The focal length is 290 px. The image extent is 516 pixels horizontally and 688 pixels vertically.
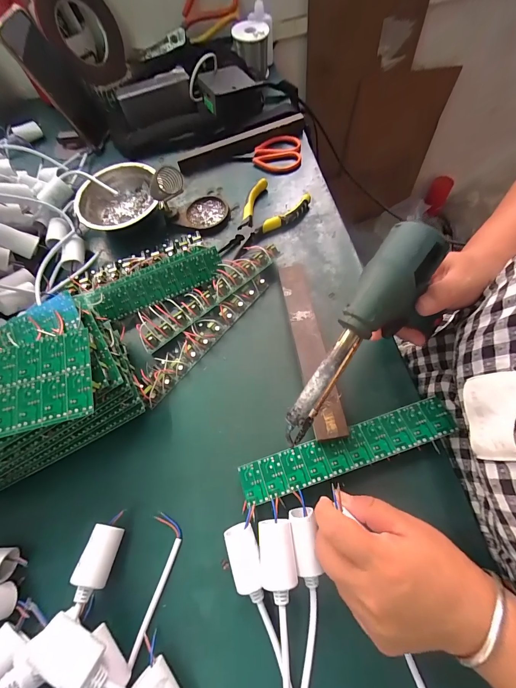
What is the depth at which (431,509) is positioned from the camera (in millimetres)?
262

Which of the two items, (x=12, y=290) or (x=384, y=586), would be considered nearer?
(x=384, y=586)

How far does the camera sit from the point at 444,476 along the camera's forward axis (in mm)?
270

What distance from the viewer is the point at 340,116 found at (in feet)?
2.153

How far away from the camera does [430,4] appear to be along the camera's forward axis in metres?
0.513

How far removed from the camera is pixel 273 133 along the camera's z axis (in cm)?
44.7

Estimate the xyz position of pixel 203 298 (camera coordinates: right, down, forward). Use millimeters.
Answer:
(-65, -55, 351)

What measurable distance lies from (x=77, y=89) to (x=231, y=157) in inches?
11.06

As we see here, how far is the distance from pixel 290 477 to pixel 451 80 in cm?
89.6

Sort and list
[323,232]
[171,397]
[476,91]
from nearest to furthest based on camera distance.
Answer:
1. [171,397]
2. [323,232]
3. [476,91]

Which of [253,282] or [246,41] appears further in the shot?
[246,41]

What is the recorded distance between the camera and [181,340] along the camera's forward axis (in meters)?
0.345

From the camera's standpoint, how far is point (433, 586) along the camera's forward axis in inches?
7.24

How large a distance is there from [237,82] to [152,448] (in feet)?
1.729

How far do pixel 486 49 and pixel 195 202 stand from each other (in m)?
0.728

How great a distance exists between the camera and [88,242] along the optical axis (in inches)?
17.25

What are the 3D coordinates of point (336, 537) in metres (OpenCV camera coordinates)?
(0.054, 0.133, 0.201)

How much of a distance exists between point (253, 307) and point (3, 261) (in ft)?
1.079

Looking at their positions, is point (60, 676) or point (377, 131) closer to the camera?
point (60, 676)

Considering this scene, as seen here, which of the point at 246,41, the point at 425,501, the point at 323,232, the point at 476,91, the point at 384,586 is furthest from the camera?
the point at 476,91

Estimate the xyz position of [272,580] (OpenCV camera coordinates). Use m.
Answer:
(0.011, 0.177, 0.220)

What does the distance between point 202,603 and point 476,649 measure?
0.200 meters

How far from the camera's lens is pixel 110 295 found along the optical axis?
357 millimetres
